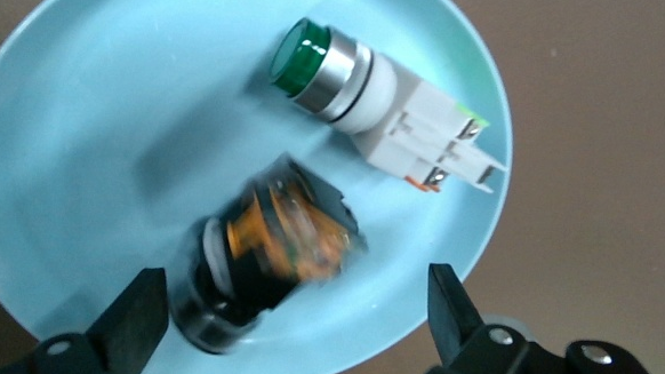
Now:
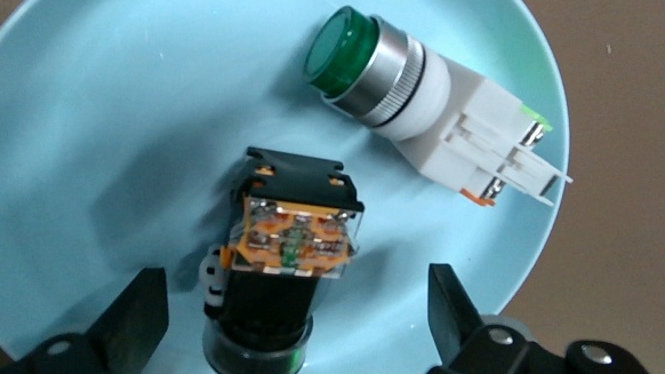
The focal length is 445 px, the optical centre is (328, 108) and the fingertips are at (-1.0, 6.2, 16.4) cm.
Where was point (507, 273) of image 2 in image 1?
[461, 254]
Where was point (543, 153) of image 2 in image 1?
[488, 146]
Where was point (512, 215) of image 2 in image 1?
[459, 201]
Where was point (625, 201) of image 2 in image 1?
[570, 189]
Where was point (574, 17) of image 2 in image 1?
[519, 24]
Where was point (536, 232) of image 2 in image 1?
[484, 216]
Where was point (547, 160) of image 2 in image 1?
[489, 152]
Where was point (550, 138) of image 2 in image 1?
[493, 133]
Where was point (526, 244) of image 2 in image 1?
[476, 226]
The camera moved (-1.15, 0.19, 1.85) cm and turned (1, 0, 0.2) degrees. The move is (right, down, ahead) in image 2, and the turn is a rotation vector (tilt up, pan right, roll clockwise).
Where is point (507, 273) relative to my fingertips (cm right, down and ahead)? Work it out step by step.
In image 1: (461, 254)
Lens distortion: small
Corrected for the turn = (461, 254) rotated by (-1, 0, -0.2) degrees = (462, 262)
Parallax in x = 462 − 507 = -45 px
Pixels from centre = 462 − 328 = 134 px
Depth = (focal length × move right − pixels from centre × move ahead) ÷ parallax = (445 × (-1.15) − 134 × 1.85) ÷ (-45) = (-511.75 − 247.9) ÷ (-45) = -759.65 ÷ (-45) = 16.9 cm
Right of the camera ≈ 6.9 cm
Down from the camera ≈ 6.4 cm
From the fingertips = (right, down, depth) − fingertips = (6.9, 6.4, 16.9) − (-1.0, 6.2, 16.4) = (7.9, 0.2, 0.5) cm
Would closing now pinch that exact spot? no
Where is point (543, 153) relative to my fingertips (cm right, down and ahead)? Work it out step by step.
In image 1: (488, 146)
Lens distortion: small
Corrected for the turn = (488, 146) rotated by (-1, 0, -0.2) degrees = (488, 153)
Parallax in x = 488 − 543 = -55 px
Pixels from centre = 488 − 328 = 160 px
Depth = (focal length × move right − pixels from centre × move ahead) ÷ parallax = (445 × (-1.15) − 160 × 1.85) ÷ (-55) = (-511.75 − 296) ÷ (-55) = -807.75 ÷ (-55) = 14.7 cm
Right of the camera = (x − centre x) × depth ÷ focal length = (543 − 328) × 14.7 ÷ 445 = 7.1 cm
Down from the camera = (y − centre y) × depth ÷ focal length = (153 − 108) × 14.7 ÷ 445 = 1.5 cm
From the fingertips = (right, down, depth) − fingertips = (7.1, 1.5, 14.7) − (-1.0, 6.2, 16.4) = (8.1, -4.7, -1.7) cm
Would closing now pinch that exact spot? no
